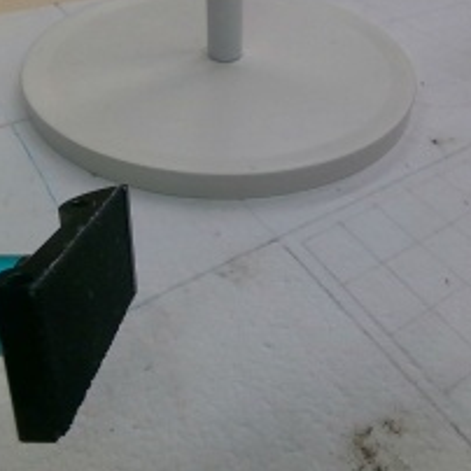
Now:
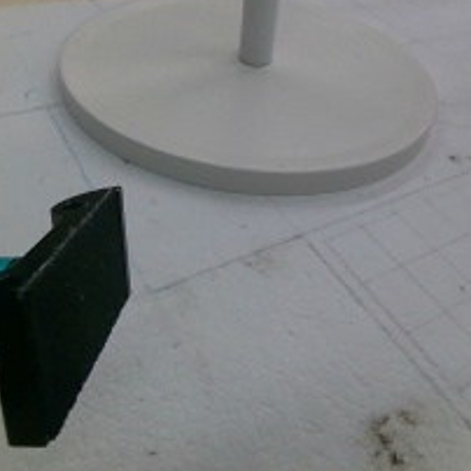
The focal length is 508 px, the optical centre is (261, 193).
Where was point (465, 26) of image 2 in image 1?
[445, 0]
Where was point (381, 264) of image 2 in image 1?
[361, 262]
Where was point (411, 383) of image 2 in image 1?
[395, 389]
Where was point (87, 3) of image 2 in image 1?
[52, 9]
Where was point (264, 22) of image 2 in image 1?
[229, 15]
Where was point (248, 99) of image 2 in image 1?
[218, 97]
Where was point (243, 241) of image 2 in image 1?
[217, 249]
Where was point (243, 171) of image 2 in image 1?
[213, 175]
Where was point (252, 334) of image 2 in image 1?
[227, 350]
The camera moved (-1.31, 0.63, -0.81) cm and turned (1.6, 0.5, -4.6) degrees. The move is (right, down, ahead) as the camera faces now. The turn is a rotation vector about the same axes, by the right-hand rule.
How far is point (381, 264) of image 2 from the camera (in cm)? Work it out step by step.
Same point in image 1: (361, 262)
Lens distortion: small
With the camera's turn undone = (361, 262) rotated by (-1.6, -0.5, 4.6) degrees = (350, 284)
Shift in x = 350 - 381 = -31 px
Pixels from centre = 350 - 261 = 89 px
Depth = (focal length × move right - pixels from centre × move ahead) / shift = (508 × (-1.31) - 89 × (-0.81)) / (-31) = (-665.48 - (-72.09)) / (-31) = -593.39 / (-31) = 19.1 cm
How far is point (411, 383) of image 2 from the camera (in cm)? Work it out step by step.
Same point in image 1: (395, 389)
Lens distortion: small
With the camera's turn undone = (395, 389) rotated by (-1.6, -0.5, 4.6) degrees = (375, 415)
Shift in x = 375 - 411 = -36 px
Pixels from centre = 375 - 261 = 114 px
Depth = (focal length × move right - pixels from centre × move ahead) / shift = (508 × (-1.31) - 114 × (-0.81)) / (-36) = (-665.48 - (-92.34)) / (-36) = -573.14 / (-36) = 15.9 cm
